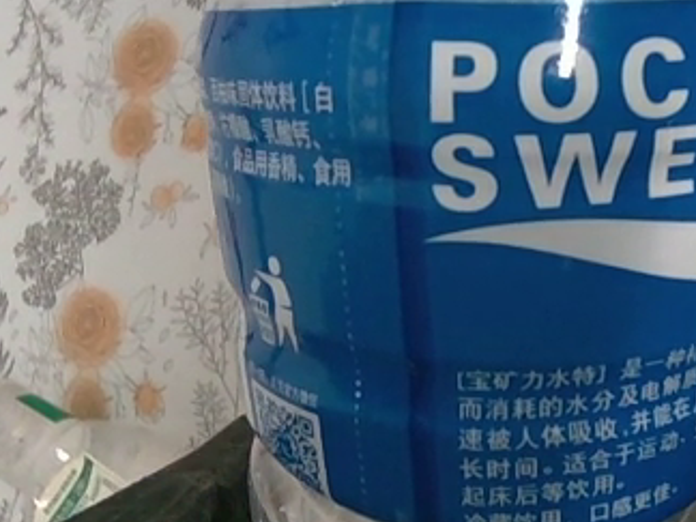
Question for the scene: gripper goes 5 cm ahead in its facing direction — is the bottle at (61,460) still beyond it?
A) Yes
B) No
A
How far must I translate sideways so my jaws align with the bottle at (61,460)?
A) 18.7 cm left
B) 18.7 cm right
A
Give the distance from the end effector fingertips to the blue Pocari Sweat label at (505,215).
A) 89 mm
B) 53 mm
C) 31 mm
A
